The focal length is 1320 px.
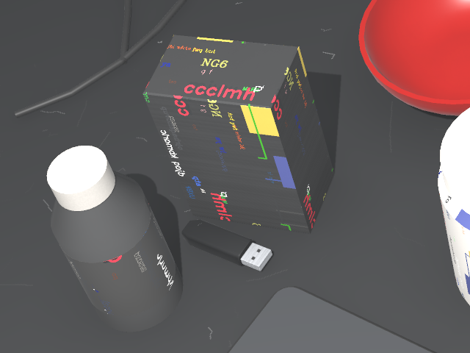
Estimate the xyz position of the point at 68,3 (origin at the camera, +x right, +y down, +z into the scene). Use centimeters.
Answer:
(-11.0, -11.5, 87.4)

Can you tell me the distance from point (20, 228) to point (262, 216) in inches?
5.76

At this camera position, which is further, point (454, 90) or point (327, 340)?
point (454, 90)

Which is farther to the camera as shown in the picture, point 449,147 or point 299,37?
point 299,37

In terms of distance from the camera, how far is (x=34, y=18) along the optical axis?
0.872m

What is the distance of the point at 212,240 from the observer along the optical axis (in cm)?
70.0

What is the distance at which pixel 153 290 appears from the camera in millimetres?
668

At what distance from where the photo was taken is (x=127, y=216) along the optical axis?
0.634 m

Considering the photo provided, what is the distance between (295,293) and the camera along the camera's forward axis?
667mm

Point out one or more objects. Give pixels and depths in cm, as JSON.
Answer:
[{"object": "USB stick", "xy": [225, 244], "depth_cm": 69.6}, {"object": "box", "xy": [241, 131], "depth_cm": 65.0}]

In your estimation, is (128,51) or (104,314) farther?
(128,51)

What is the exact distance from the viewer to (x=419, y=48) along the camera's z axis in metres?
0.763

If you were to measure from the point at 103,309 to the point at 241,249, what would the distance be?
0.256 feet

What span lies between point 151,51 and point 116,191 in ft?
0.689

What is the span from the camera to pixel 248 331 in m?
0.659

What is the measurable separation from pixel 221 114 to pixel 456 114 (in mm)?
136

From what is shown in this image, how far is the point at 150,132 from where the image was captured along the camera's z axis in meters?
0.778

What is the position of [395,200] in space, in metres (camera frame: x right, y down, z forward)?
(0.085, 0.013, 0.701)
